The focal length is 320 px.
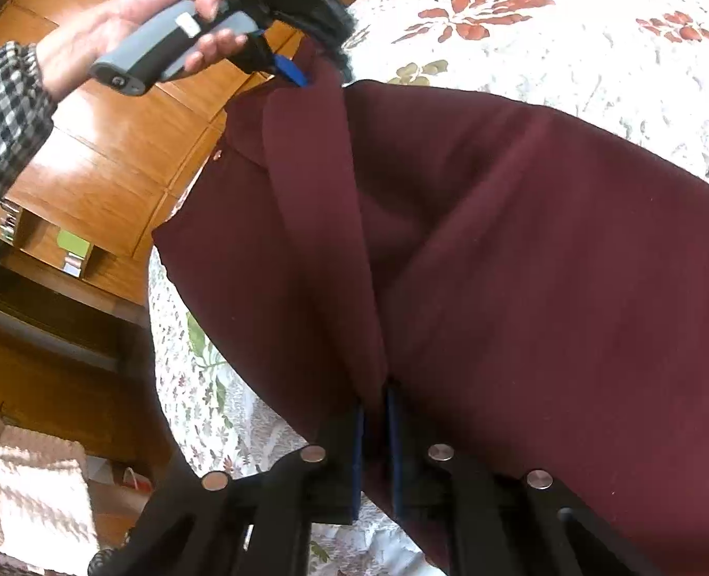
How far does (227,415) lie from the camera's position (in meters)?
0.176

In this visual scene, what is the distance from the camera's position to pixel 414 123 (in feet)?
0.506

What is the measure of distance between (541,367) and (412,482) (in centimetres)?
5.6

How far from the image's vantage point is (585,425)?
0.071 metres

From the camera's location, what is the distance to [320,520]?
2.38 inches

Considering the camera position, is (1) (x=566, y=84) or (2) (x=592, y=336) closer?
(2) (x=592, y=336)

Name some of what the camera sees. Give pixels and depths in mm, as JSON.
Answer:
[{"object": "pants", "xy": [534, 278], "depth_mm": 99}]

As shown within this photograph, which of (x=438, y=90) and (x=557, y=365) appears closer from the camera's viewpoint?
(x=557, y=365)

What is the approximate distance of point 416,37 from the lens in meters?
0.231

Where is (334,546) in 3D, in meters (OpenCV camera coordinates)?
(-0.011, 0.109, 0.103)

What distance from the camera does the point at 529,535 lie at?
45 mm

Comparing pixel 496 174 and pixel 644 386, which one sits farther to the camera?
pixel 496 174

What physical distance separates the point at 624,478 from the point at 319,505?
9.0 centimetres

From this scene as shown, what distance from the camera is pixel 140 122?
1084mm

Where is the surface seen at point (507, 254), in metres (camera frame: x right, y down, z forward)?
(0.056, -0.013, 0.107)

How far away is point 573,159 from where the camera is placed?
0.099m

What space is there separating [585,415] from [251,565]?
97 millimetres

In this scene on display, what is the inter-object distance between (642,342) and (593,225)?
0.045 metres
